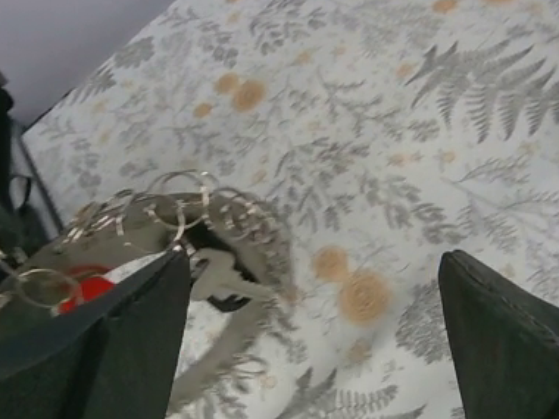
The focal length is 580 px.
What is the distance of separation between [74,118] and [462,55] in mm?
467

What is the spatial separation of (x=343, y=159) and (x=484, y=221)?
0.444ft

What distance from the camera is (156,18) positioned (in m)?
0.743

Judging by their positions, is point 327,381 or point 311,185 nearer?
point 327,381

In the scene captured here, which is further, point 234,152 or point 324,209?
point 234,152

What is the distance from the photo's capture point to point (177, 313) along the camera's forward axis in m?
0.137

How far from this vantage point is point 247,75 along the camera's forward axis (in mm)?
601

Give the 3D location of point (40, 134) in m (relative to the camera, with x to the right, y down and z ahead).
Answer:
(-0.295, -0.093, 0.728)

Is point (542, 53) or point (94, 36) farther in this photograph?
point (94, 36)

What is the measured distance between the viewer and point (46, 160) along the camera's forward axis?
69.3cm

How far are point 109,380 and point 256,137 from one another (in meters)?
0.464

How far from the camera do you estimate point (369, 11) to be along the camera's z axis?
56.6 cm

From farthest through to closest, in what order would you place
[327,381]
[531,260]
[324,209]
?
1. [324,209]
2. [327,381]
3. [531,260]

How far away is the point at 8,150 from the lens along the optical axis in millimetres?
233

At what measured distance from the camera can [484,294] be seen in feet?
0.361

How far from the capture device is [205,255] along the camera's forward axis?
0.728 ft

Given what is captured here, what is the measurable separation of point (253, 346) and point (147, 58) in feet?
1.367

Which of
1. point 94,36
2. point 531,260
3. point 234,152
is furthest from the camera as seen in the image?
point 94,36

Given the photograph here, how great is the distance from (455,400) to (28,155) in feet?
1.907

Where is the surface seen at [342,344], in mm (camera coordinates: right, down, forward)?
(44, 95, 407)

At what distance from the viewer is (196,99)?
62.1 centimetres

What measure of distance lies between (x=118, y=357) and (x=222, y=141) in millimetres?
479

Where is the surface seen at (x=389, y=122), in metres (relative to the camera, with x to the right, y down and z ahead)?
(0.094, -0.074, 0.485)
